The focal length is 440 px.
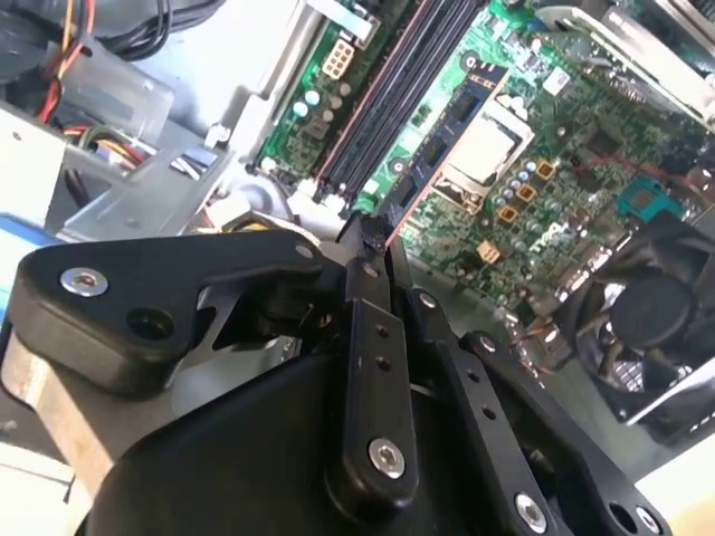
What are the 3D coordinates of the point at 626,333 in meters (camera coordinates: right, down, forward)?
(0.148, 0.036, 0.241)

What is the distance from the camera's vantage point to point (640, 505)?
0.261 ft

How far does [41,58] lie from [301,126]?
0.451ft

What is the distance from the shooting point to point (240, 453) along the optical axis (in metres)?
0.061

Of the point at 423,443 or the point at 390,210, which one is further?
the point at 390,210

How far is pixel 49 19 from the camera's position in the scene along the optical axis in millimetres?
229

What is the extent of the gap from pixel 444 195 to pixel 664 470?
0.632ft

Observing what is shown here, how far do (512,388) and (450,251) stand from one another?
230 mm

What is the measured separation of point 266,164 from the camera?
0.289 m

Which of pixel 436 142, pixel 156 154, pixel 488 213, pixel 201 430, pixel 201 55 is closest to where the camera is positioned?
pixel 201 430

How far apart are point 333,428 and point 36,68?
244 mm

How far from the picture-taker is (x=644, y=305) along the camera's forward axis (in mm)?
239

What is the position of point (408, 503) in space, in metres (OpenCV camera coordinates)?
(0.007, 0.032, 0.059)

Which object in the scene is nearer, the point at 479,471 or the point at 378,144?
the point at 479,471

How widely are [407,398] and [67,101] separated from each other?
24.5cm

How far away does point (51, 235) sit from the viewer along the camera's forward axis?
0.152 meters

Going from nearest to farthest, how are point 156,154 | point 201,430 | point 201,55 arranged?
point 201,430
point 156,154
point 201,55

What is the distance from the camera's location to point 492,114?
271 mm

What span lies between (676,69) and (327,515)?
241 millimetres

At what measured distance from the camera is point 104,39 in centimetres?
24.4

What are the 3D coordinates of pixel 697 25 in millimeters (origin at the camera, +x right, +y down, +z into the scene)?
(189, -134, 243)

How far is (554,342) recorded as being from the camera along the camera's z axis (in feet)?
1.042
